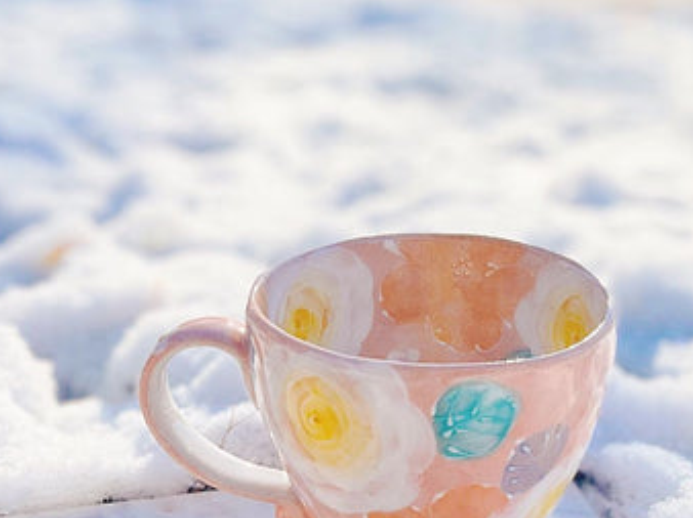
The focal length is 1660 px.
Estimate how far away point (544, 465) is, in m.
0.461
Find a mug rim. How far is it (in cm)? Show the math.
Position in the image: (431, 365)
Opposite edges: (247, 304), (616, 312)
Size in pixels = √((616 - 247)² + (312 - 304)²) = 369 px
Actual size ≈ 10.3 cm
Distance = focal length · actual size / size in pixels = 1660 · 10.3 / 369 = 46.3 cm
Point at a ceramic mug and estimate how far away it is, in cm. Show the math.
Position in the image: (411, 410)
Opposite edges: (156, 435), (603, 385)
Size in pixels = √((603 - 156)² + (435 - 385)²) = 450 px
Actual size ≈ 12.6 cm
Distance = focal length · actual size / size in pixels = 1660 · 12.6 / 450 = 46.5 cm
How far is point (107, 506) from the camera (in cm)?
55.6
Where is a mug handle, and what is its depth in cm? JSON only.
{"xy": [199, 443], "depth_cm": 49.3}
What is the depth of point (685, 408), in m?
0.647
